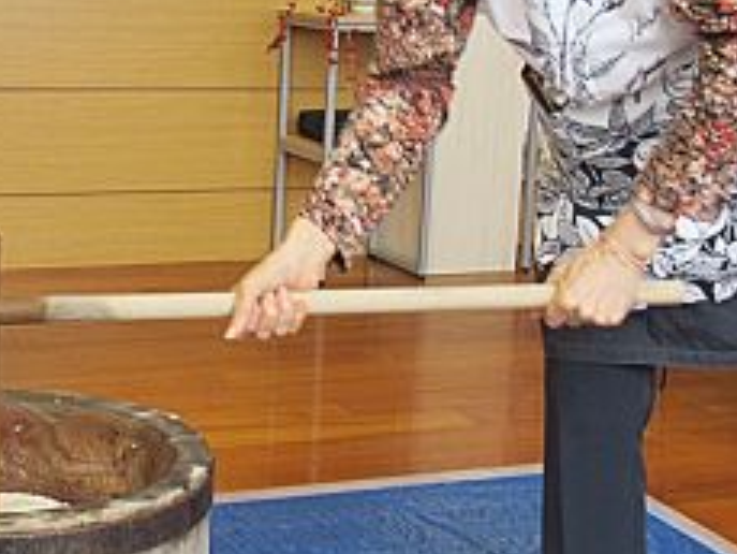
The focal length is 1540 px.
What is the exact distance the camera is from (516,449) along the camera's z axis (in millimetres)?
2824

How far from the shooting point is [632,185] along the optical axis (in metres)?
1.62

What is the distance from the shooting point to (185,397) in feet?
9.77

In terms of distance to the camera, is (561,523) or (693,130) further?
(561,523)

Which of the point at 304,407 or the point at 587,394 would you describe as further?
the point at 304,407

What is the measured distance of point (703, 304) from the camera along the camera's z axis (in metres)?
1.64

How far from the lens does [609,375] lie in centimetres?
168

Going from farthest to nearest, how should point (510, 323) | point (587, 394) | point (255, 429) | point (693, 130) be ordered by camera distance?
1. point (510, 323)
2. point (255, 429)
3. point (587, 394)
4. point (693, 130)

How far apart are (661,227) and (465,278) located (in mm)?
2680

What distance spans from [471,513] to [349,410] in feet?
1.72

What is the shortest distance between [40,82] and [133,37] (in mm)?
277

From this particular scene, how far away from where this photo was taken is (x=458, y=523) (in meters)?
2.45

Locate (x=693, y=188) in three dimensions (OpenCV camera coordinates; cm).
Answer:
(30, -8, 143)

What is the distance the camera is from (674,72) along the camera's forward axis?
153 cm

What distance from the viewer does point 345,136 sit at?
1.62 m

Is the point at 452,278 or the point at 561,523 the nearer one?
the point at 561,523

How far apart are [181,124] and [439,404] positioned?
142cm

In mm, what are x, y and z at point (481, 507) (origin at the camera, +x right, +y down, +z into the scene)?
(178, 365, 2520)

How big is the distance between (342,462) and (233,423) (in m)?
0.26

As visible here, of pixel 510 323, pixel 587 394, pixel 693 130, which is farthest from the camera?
pixel 510 323

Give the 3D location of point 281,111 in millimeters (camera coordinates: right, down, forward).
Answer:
(-228, -435, 4030)

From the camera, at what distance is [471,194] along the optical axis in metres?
4.10

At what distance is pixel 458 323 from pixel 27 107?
126 centimetres
